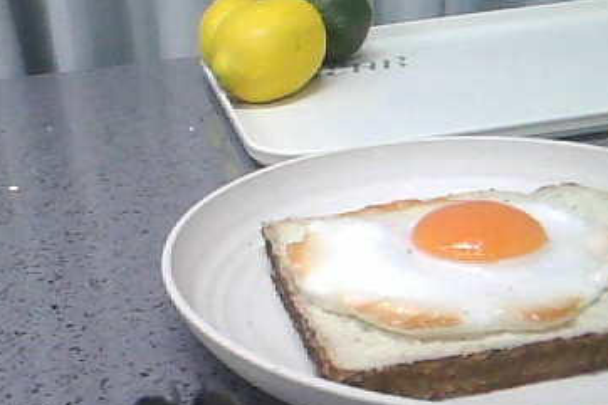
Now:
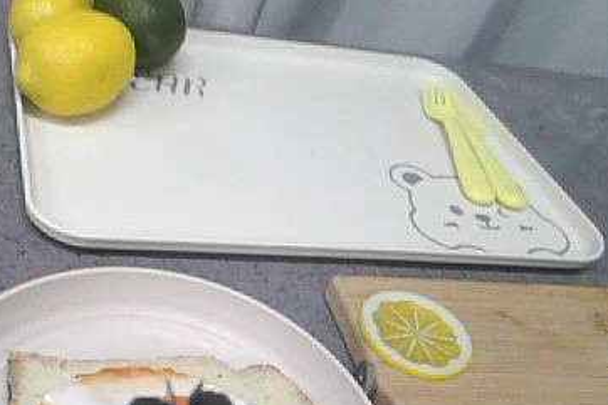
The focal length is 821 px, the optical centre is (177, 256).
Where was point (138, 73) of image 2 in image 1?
[332, 63]
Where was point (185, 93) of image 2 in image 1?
[386, 67]
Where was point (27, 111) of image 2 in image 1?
[232, 106]
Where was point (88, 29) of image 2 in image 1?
[273, 6]
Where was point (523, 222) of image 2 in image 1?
out of view
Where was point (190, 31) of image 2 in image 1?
[375, 28]
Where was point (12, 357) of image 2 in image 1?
[265, 225]
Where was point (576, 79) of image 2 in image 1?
out of view
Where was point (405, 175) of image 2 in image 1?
out of view
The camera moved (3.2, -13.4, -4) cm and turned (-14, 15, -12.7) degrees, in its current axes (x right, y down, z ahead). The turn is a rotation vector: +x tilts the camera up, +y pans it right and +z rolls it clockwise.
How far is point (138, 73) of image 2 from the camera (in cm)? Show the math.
In image 1: (332, 63)
Lens distortion: small
Without the rotation = (332, 63) rotated by (14, -15, 12.7) degrees = (184, -140)
Shift in y = -140 - 73 = -213 px
Pixels from centre = -140 - 256 = -396 px
Depth = (focal length * move down - pixels from centre * move ahead) / shift = (821 * (-13.4) - (-396) * (-4)) / (-213) = (-11001.4 - 1584) / (-213) = -12585.4 / (-213) = 59.1 cm
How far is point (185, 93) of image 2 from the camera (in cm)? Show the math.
In image 1: (386, 67)
Lens distortion: small
Without the rotation = (386, 67) rotated by (14, -15, 12.7) degrees = (236, -118)
Shift in y = -118 - 93 = -211 px
Pixels from centre = -118 - 256 = -374 px
Depth = (focal length * move down - pixels from centre * move ahead) / shift = (821 * (-13.4) - (-374) * (-4)) / (-211) = (-11001.4 - 1496) / (-211) = -12497.4 / (-211) = 59.2 cm
